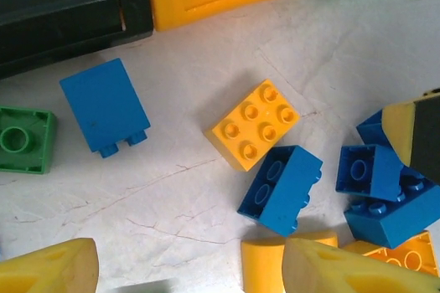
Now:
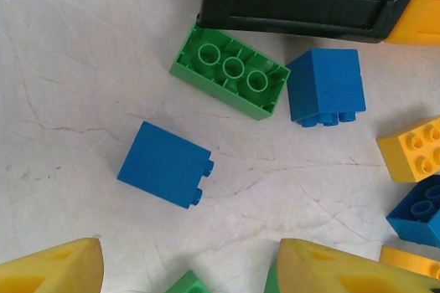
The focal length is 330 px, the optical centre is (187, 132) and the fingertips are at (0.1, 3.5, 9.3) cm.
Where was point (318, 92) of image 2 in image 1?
[83, 129]
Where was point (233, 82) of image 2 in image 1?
out of view
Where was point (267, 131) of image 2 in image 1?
[69, 175]
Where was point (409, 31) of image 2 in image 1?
[172, 13]
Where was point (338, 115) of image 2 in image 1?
[125, 141]
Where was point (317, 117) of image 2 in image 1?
[105, 149]
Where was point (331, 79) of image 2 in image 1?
[96, 106]
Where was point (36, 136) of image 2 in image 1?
out of view
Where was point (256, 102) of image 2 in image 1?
[19, 166]
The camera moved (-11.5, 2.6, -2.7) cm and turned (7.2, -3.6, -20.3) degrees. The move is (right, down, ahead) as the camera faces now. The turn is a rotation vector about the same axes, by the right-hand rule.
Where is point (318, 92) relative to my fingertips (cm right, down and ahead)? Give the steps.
In image 1: (83, 129)
Lens distortion: small
With the camera's turn undone = (83, 129) rotated by (-7.2, 3.6, 20.3) degrees = (105, 138)
Shift in x = 105 - 318 = -213 px
Pixels from centre = 105 - 187 = -82 px
Depth = (focal length * move right - pixels from centre * move ahead) / shift = (330 * (-11.5) - (-82) * (-2.7)) / (-213) = (-3795 - 221.4) / (-213) = -4016.4 / (-213) = 18.9 cm
Right of the camera = (x - centre x) * depth / focal length = (318 - 187) * 18.9 / 330 = 7.5 cm
Down from the camera = (y - centre y) * depth / focal length = (92 - 132) * 18.9 / 330 = -2.3 cm
Offset = (right, down, depth) - fingertips = (7.5, -2.3, 18.9) - (0.1, 3.5, 9.3) = (7.4, -5.8, 9.6) cm
Between the fingers? no
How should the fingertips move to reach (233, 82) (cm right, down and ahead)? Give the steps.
In image 1: out of view, so can't triangulate
Depth by eye: about 19.7 cm
Right of the camera = (x - centre x) * depth / focal length = (233 - 187) * 19.7 / 330 = 2.7 cm
Down from the camera = (y - centre y) * depth / focal length = (82 - 132) * 19.7 / 330 = -3.0 cm
Offset = (right, down, depth) - fingertips = (2.7, -3.0, 19.7) - (0.1, 3.5, 9.3) = (2.6, -6.5, 10.4) cm
Between the fingers? no
